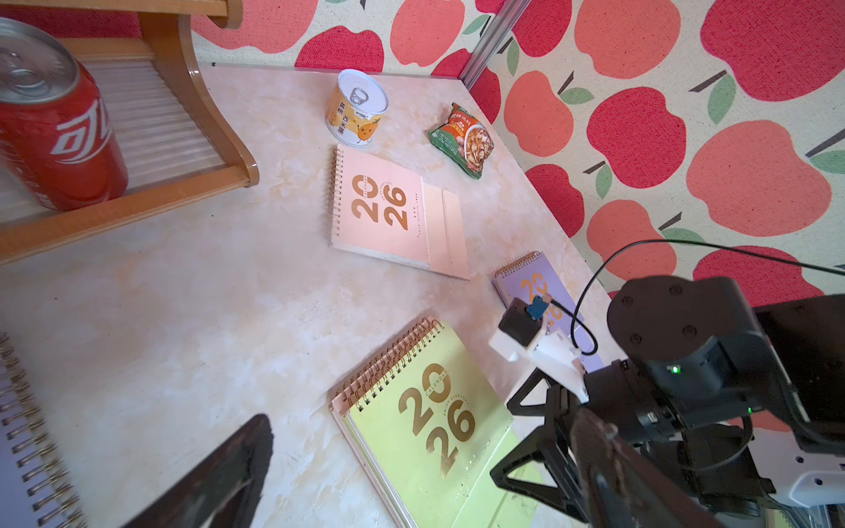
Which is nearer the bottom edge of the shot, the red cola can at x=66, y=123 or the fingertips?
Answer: the fingertips
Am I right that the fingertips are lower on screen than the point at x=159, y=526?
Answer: no
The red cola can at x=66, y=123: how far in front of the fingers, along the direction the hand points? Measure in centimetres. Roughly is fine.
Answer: 13 cm
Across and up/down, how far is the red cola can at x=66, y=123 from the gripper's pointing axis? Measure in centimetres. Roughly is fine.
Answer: left by 21 cm, up by 8 cm
